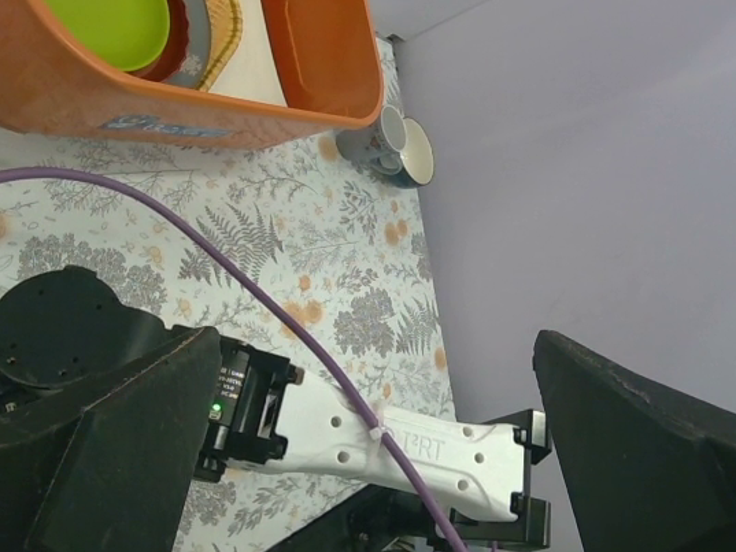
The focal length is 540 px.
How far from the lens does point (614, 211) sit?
82.8 centimetres

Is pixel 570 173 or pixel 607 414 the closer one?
pixel 607 414

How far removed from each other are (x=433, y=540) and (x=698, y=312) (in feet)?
1.624

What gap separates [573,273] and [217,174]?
58.1 centimetres

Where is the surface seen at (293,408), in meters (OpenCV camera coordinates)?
(-0.045, 0.081, 0.329)

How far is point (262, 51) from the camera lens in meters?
0.621

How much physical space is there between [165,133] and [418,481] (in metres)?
0.359

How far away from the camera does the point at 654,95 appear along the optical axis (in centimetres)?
79.0

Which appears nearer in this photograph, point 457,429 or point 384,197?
point 457,429

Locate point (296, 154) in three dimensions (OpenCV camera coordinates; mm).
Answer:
(-95, -163, 719)

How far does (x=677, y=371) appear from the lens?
30.90 inches

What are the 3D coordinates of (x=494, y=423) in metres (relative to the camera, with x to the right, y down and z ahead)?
(0.094, 0.110, 0.396)

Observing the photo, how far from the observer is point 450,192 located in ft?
3.249

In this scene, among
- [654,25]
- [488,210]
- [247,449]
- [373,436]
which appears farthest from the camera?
[488,210]

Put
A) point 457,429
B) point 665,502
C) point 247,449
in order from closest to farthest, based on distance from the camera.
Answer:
point 665,502 < point 247,449 < point 457,429

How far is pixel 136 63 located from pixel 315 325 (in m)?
0.365

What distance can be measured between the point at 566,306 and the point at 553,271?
61 mm

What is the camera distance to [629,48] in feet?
2.647

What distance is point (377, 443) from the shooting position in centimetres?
33.7

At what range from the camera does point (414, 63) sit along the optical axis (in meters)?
1.026

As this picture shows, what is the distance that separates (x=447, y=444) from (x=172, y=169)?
39.1cm

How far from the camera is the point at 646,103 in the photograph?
0.797 m

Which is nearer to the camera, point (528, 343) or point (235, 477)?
point (235, 477)
